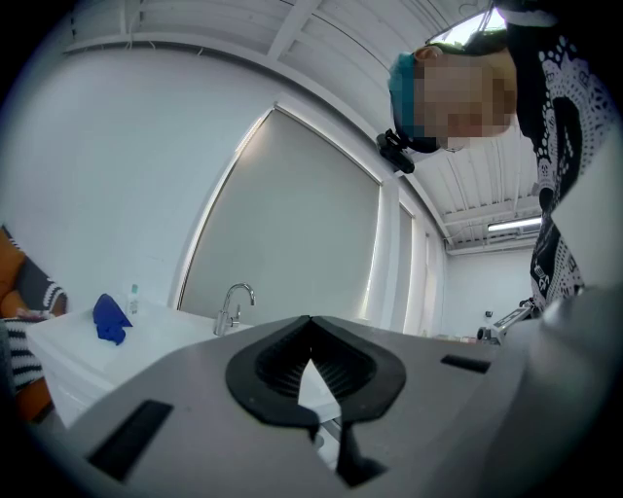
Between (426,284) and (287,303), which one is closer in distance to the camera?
(287,303)

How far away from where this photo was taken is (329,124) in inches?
48.56

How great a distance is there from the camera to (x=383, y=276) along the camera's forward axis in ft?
4.596

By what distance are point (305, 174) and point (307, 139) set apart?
42.7cm

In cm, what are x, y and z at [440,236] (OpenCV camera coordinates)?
(309.4, -20.8, 276.2)

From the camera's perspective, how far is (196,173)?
0.596 metres

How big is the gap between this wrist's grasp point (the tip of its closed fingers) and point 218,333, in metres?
0.659

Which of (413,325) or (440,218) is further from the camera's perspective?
(440,218)

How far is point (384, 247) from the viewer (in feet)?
4.911

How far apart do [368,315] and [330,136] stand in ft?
6.352

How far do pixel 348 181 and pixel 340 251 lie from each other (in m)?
0.772

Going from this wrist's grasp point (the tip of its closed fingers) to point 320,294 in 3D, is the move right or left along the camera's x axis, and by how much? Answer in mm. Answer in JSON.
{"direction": "right", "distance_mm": 85}

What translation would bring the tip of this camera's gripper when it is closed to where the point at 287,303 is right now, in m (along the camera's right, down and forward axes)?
(-0.153, 0.348, 0.852)

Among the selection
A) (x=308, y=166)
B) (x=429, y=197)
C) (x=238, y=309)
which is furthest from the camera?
(x=429, y=197)

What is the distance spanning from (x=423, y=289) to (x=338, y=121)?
255.3cm

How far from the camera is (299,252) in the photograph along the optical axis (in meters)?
1.053

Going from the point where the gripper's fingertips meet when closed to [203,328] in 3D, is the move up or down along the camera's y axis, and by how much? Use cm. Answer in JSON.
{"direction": "down", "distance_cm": 30.8}

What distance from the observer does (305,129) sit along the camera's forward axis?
1.236m

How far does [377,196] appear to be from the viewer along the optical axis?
1.734 metres

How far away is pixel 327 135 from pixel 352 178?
0.548 m

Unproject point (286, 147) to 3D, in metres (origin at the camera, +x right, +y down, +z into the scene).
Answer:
(-0.187, -0.833, 1.097)

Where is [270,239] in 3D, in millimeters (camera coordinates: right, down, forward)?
(-255, -39, 948)

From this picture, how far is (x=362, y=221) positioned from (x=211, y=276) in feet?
4.661

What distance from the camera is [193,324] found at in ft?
1.617

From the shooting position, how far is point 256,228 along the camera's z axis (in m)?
0.910

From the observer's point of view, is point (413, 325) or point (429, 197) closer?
point (413, 325)

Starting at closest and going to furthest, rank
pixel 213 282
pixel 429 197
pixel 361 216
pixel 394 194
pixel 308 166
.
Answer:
pixel 213 282 → pixel 308 166 → pixel 361 216 → pixel 394 194 → pixel 429 197
